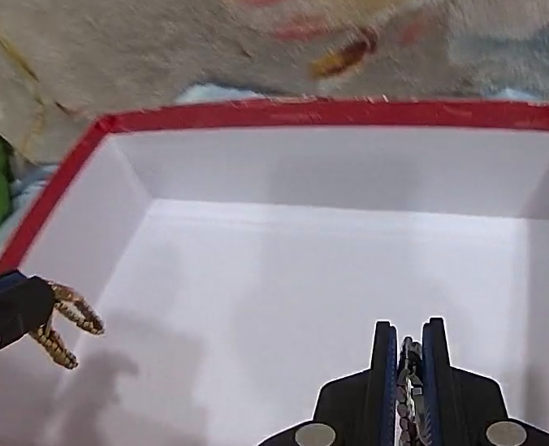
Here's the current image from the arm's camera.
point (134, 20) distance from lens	336 mm
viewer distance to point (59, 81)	399 mm
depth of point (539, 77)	271 mm
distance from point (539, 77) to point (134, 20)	281 mm
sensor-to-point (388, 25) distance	278 mm
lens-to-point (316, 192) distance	330 mm
